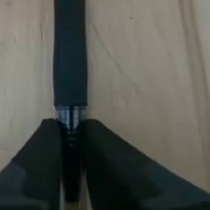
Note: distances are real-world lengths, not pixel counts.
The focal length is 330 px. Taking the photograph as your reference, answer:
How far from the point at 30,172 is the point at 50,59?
44 millimetres

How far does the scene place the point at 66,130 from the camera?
98mm

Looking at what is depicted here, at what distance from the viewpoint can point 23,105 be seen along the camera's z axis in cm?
10.2

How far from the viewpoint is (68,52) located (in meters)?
0.098

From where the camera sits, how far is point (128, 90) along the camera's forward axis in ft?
0.338

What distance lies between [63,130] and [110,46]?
0.098 feet

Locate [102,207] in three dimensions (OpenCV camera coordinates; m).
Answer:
(-0.001, 0.026, 0.085)

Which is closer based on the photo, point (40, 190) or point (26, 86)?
point (40, 190)

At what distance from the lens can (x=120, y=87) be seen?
103mm

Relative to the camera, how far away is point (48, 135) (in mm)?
91

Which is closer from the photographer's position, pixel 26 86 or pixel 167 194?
pixel 167 194

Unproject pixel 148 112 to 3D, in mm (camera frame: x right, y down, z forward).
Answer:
(12, 2, 103)

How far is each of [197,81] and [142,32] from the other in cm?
2.2

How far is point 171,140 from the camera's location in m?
0.103

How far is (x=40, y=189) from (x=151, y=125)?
4.9 cm

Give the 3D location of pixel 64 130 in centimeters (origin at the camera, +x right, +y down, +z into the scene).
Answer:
(-1.2, 0.7, 9.8)

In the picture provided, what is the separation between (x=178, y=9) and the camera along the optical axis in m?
0.103

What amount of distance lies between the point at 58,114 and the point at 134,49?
3.1 cm

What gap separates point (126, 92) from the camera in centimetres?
10.3

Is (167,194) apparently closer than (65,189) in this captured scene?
Yes

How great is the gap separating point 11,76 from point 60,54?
0.018m
